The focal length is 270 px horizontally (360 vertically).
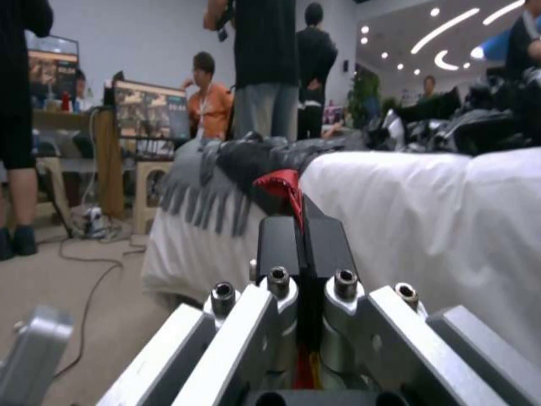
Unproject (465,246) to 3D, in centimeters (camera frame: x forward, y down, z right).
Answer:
(33.2, 4.0, 23.9)

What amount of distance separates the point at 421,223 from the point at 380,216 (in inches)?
2.17

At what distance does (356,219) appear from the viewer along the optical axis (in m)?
0.42

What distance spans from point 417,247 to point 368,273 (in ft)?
0.25

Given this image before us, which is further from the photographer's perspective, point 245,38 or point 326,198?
point 245,38

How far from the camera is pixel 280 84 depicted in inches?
45.20

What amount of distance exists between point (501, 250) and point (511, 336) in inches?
2.79

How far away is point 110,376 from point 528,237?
0.87 metres

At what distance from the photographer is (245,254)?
0.63 meters

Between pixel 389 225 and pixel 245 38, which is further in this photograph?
pixel 245 38

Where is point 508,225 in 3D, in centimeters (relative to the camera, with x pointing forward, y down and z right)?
(30.6, 1.9, 26.9)

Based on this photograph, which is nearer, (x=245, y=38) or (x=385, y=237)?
(x=385, y=237)

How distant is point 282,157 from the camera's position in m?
0.56

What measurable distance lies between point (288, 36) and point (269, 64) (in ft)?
0.43

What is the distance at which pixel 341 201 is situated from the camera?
1.439 feet

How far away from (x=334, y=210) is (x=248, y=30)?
0.86 metres

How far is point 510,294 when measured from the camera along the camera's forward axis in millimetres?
303

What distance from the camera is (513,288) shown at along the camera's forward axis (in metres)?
0.30

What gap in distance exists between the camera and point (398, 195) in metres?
0.38

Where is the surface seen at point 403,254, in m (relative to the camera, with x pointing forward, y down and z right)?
(0.376, 0.053, 0.183)

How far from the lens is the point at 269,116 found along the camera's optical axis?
114.0cm
